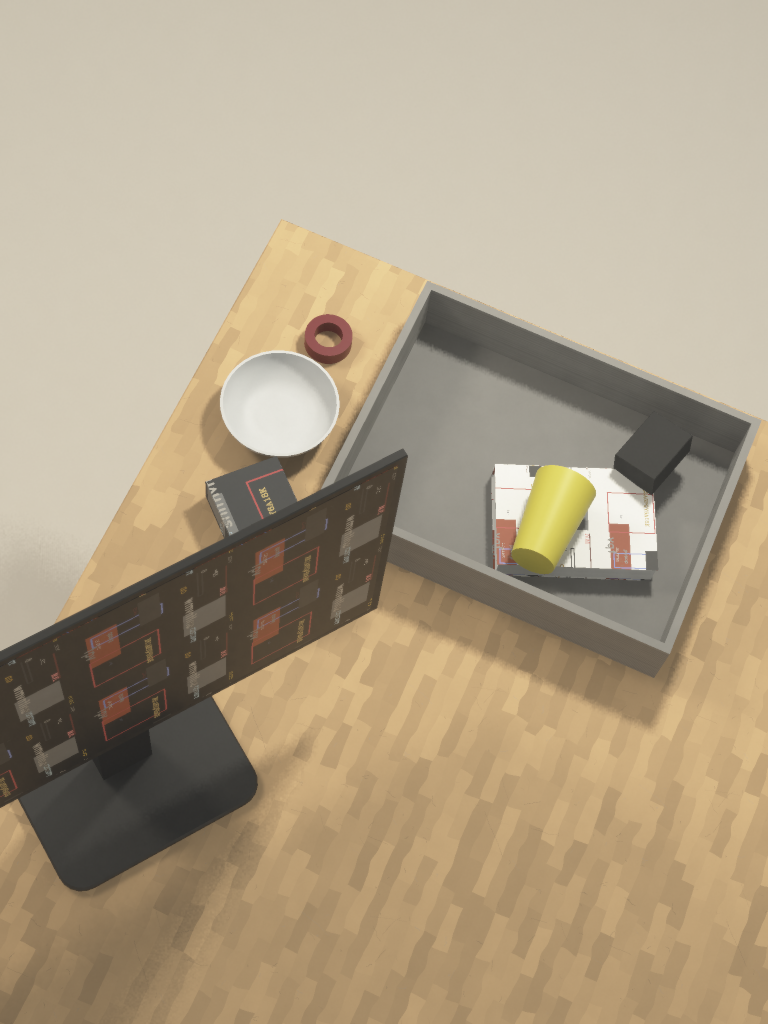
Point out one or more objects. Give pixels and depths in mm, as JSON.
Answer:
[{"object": "cup", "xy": [551, 517], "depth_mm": 1853}, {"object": "book", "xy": [598, 538], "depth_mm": 1918}]

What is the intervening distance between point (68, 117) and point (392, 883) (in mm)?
1795

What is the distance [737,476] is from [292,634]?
0.543 m

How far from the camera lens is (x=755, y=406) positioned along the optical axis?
2981 millimetres

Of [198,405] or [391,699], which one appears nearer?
[391,699]

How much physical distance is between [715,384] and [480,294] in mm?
425

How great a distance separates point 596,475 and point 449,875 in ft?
1.533

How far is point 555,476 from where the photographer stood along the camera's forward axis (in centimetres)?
187.3

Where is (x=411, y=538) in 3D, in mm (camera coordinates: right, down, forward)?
(29, 28, 1856)

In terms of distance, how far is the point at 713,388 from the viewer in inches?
117.67

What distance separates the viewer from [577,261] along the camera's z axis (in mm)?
3072

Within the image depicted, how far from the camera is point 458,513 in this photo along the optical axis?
195.1 cm

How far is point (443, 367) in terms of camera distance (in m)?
2.026

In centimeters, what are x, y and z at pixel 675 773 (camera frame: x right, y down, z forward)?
(30.3, 27.2, 185.1)

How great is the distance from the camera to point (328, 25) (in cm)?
324.2

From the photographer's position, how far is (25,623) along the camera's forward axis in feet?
8.934

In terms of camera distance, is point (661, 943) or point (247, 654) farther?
point (661, 943)

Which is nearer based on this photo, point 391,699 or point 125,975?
point 125,975
